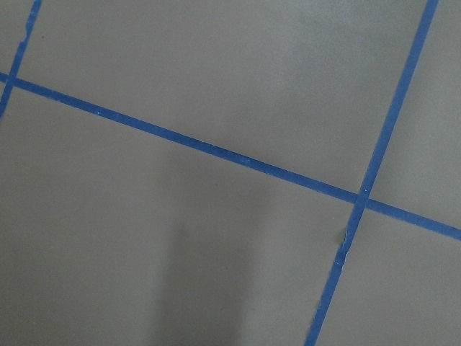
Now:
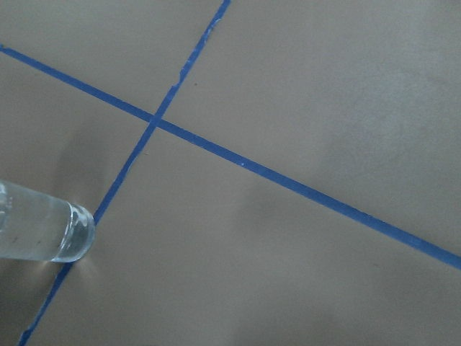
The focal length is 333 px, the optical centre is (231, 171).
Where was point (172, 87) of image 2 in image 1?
[20, 43]
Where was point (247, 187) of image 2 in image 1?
[106, 133]
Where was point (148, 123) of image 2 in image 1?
[4, 84]
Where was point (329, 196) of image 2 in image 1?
[177, 132]
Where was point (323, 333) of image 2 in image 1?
[182, 245]
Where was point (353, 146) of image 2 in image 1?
[193, 83]
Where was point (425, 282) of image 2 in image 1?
[256, 192]
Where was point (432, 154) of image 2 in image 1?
[259, 82]
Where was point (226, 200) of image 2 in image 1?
[89, 149]
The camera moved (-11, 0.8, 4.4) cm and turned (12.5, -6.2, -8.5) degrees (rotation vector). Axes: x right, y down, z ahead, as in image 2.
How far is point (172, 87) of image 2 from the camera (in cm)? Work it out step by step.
In image 1: (20, 43)
Lens distortion: small
Without the rotation = (20, 43) rotated by (-12.5, 6.2, 8.5) degrees = (92, 102)
Disparity in x = 92 - 172 = -80 px
Pixels from centre = 92 - 231 = -139 px
Depth = (focal length × move right - pixels from centre × move ahead) / disparity = (333 × (-11) - (-139) × 4.4) / (-80) = (-3663 - (-611.6)) / (-80) = -3051.4 / (-80) = 38.1 cm
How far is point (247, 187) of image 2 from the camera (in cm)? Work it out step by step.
In image 1: (106, 133)
Lens distortion: small
Without the rotation = (106, 133) rotated by (-12.5, 6.2, 8.5) degrees = (148, 191)
Disparity in x = 148 - 247 = -99 px
Pixels from centre = 148 - 231 = -83 px
Depth = (focal length × move right - pixels from centre × move ahead) / disparity = (333 × (-11) - (-83) × 4.4) / (-99) = (-3663 - (-365.2)) / (-99) = -3297.8 / (-99) = 33.3 cm
